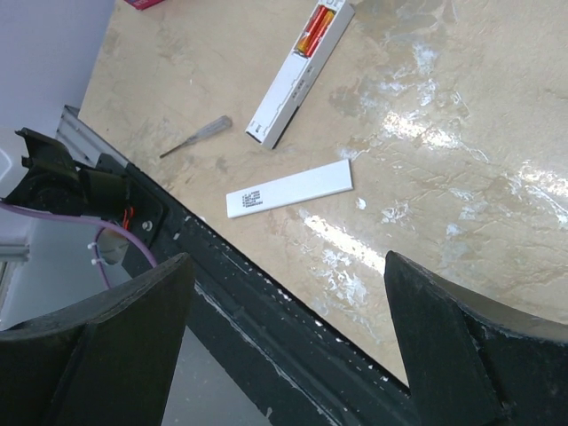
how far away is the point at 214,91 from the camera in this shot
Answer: The depth is 428 mm.
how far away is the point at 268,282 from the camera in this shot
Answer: The depth is 353 mm.
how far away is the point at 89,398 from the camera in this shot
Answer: The depth is 73 mm.
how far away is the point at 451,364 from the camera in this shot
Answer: The depth is 87 mm.
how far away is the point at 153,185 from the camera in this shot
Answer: The depth is 480 mm.
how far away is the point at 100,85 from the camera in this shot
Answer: The depth is 597 mm.
